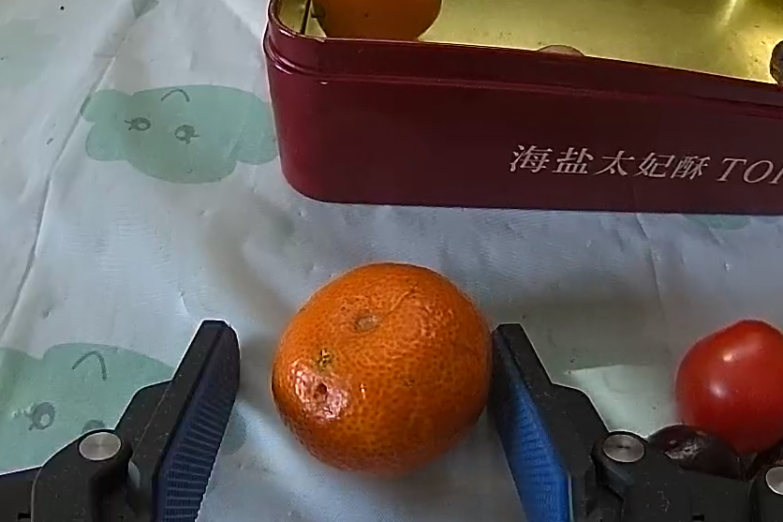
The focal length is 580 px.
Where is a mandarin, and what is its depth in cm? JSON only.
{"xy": [382, 380], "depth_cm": 9.3}
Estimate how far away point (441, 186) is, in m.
0.146
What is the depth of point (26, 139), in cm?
16.7
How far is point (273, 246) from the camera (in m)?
0.144
